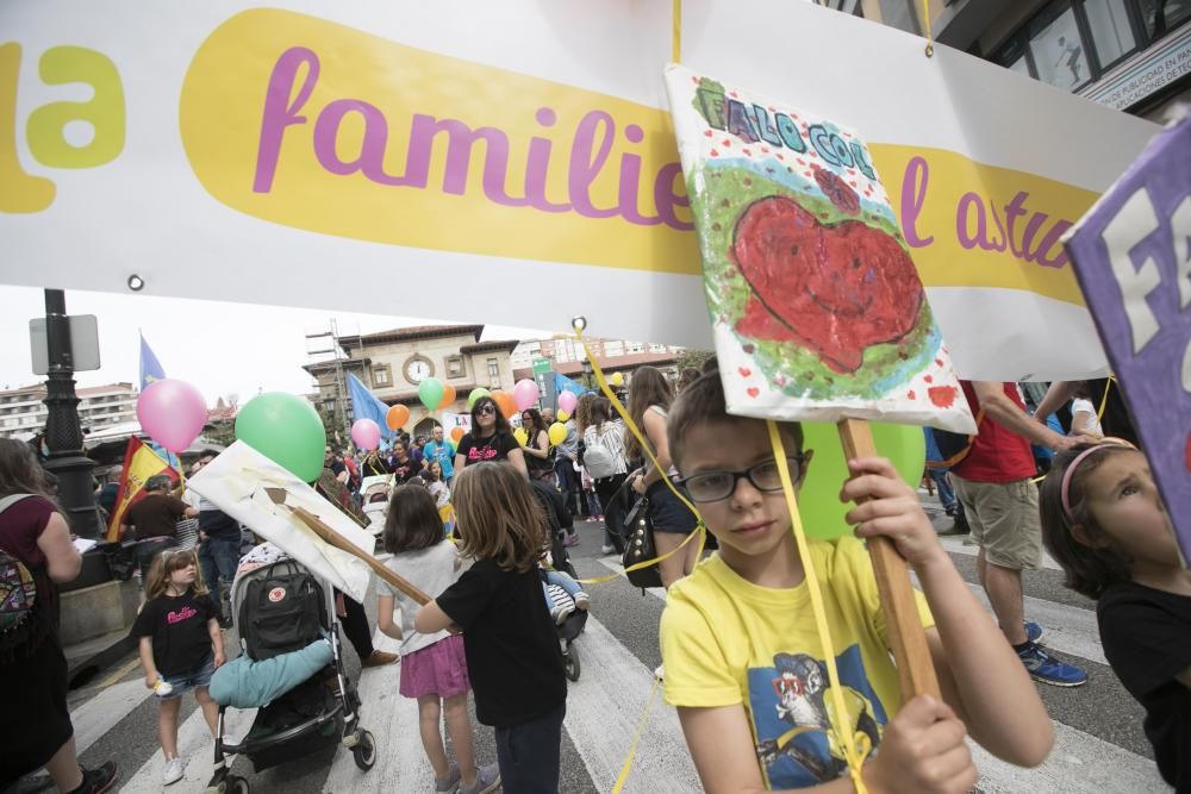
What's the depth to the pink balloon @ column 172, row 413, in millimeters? Around 2941mm.
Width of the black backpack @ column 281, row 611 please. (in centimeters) Probably around 26.3cm.
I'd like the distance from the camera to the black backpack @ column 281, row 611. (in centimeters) Close to 177.6cm.
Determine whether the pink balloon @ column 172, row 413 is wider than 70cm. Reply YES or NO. NO
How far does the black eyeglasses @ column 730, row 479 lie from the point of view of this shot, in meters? Somewhere near 0.660m.
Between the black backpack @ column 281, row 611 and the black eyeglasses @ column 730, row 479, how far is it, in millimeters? Around 1523mm.
